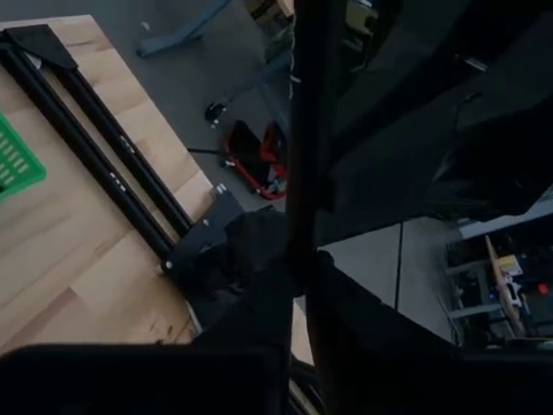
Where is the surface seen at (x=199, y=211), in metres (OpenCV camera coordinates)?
(-0.123, 0.006, 0.594)

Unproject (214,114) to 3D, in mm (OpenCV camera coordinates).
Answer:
(-353, -529, 2126)

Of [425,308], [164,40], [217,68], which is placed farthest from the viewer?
[425,308]

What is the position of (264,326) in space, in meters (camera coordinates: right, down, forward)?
(-0.002, 0.021, 0.065)

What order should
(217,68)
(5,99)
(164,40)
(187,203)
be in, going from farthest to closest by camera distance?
(217,68) > (164,40) > (187,203) > (5,99)

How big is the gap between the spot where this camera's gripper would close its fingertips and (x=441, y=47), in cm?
8.2

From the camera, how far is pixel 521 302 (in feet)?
13.10

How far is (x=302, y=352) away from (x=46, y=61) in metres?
0.59

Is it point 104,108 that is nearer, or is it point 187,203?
point 104,108

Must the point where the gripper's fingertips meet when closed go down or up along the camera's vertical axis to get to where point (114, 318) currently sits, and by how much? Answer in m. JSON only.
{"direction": "down", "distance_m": 0.106}

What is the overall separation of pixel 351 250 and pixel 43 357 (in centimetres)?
315.5

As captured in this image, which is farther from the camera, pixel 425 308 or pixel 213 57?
pixel 425 308

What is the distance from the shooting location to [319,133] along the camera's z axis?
9.4 centimetres

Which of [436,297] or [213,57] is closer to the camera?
[213,57]

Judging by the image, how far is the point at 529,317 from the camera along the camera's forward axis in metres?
3.88

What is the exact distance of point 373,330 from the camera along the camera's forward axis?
64 millimetres

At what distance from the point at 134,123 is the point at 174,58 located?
179.2 cm

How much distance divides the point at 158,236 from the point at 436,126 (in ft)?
1.45

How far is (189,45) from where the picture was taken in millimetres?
2307

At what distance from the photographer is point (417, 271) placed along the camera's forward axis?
4187 millimetres

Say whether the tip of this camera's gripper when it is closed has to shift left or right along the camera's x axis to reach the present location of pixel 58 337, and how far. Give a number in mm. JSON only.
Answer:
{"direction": "left", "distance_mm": 225}

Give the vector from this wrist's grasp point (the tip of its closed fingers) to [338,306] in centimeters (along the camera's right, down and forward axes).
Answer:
(0.4, -0.1, -3.6)

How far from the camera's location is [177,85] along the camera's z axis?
6.785 ft

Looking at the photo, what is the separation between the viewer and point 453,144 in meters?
0.11

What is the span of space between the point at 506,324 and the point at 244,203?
364.3cm

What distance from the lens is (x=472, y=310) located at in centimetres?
435.5

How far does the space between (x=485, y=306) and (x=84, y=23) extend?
4810mm
